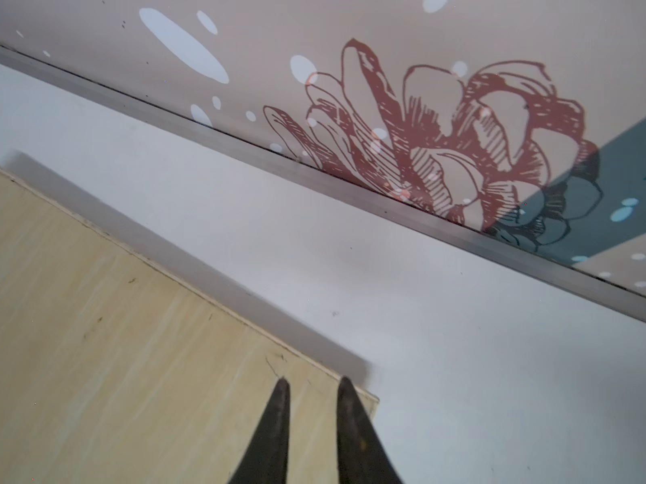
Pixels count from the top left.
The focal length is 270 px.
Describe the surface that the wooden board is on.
The board is on a plain, smooth white surface.
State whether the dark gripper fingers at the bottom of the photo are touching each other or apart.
Apart
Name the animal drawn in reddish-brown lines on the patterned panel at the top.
The reddish-brown drawing on the panel is of a flower, not an animal.
Camera distance of the flat plywood sheets @ <93, 334>? Reply in plain English.
That's 16.3 cm.
Depth-wise, how much farther is pixel <245, 165> than pixel <53, 397>? Reply in plain English.
It's 7.5 cm farther away.
Which is at less depth: pixel <537, 373> or pixel <254, 354>? Reply in plain English.
Pixel <254, 354> is in front.
How far from pixel <537, 373> is the flat plywood sheets @ <93, 334>? Reply in plain English.
Best guess: 30.3 cm.
